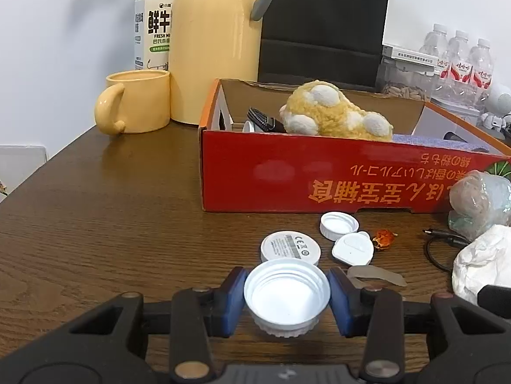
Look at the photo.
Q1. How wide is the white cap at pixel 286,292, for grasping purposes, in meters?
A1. Roughly 0.04 meters.

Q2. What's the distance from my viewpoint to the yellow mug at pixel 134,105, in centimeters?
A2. Roughly 39 centimeters.

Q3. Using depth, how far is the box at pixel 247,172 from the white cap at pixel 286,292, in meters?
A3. Roughly 0.12 meters.

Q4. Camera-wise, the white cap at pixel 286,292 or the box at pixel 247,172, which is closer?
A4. The white cap.

